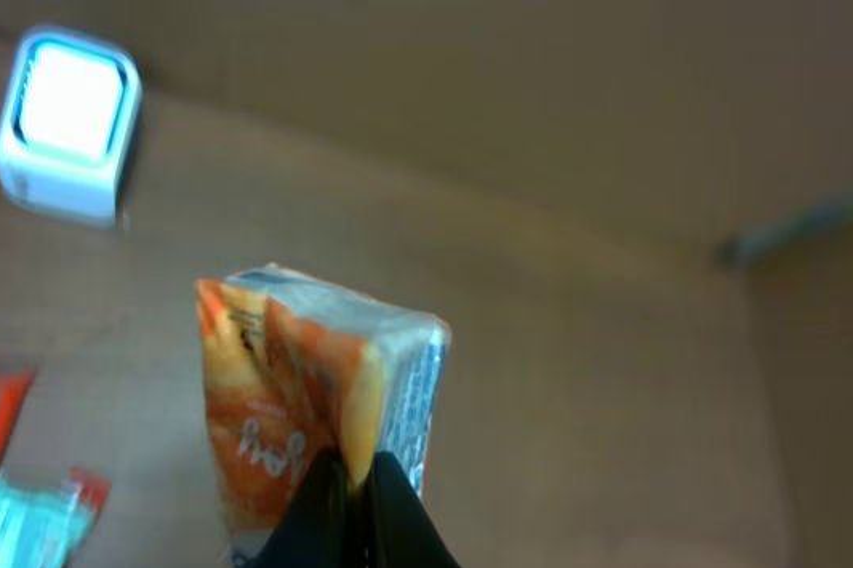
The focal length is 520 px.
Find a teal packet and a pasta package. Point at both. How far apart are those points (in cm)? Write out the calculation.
Teal packet: pixel (32, 525), depth ≈ 36.1 cm
Pasta package: pixel (324, 357), depth ≈ 9.1 cm
Difference across the image ≈ 27.4 cm
Depth difference = 36.1 − 9.1 = 27.0 cm
Distance = √(difference across the image² + depth difference²) = √(27.4² + 27.0²) = 38.5 cm
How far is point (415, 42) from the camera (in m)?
0.46
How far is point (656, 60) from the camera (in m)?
0.44
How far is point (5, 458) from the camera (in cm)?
38.4
